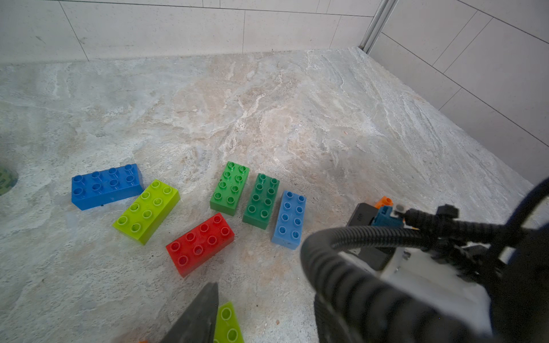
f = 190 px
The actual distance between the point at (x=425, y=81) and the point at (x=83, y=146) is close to 0.80 m.
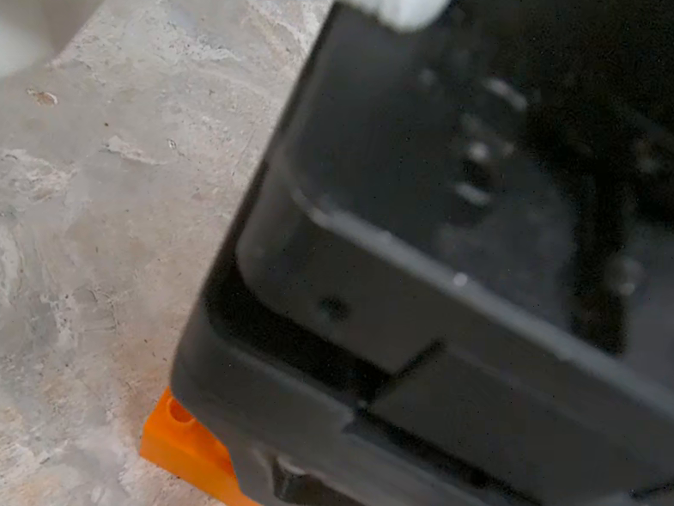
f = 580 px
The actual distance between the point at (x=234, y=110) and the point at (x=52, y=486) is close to 0.17 m.
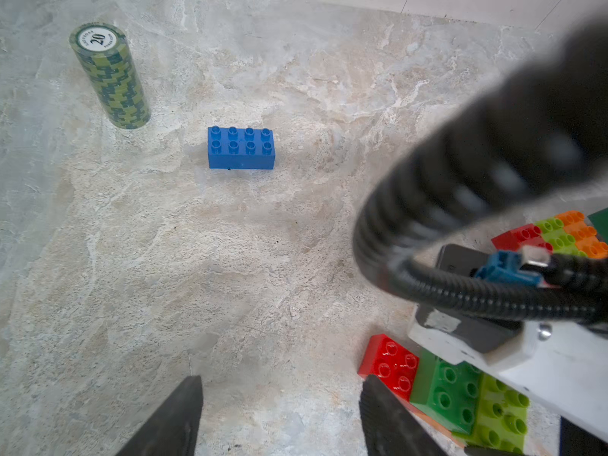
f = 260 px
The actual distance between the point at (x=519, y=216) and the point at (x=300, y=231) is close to 0.25 m.
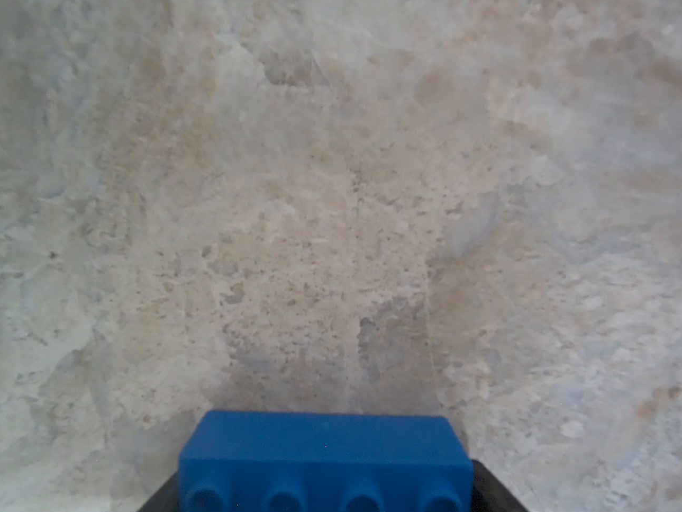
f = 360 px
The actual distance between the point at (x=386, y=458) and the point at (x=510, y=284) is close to 0.05 m.
